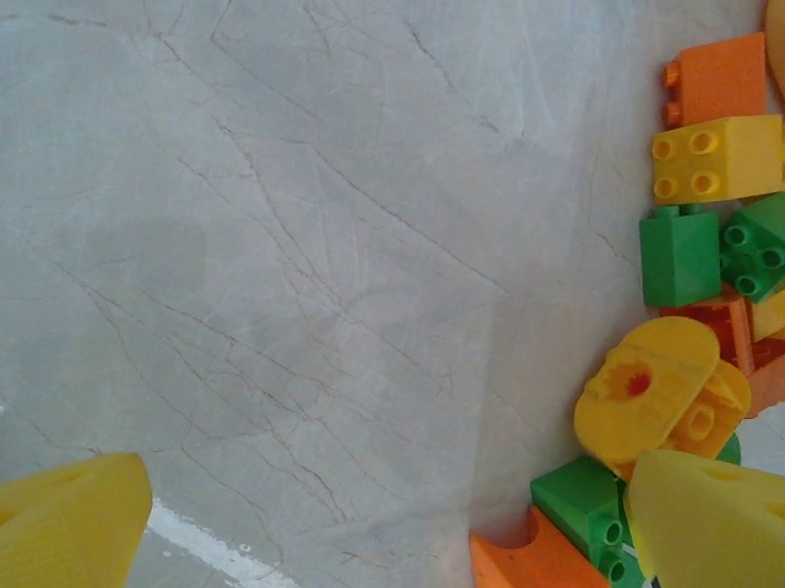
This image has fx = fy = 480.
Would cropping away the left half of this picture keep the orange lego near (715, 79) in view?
yes

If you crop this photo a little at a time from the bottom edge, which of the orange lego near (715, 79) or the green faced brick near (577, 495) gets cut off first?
the green faced brick

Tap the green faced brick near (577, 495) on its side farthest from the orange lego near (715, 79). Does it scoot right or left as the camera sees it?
right

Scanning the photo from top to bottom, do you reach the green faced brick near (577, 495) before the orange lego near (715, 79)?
no

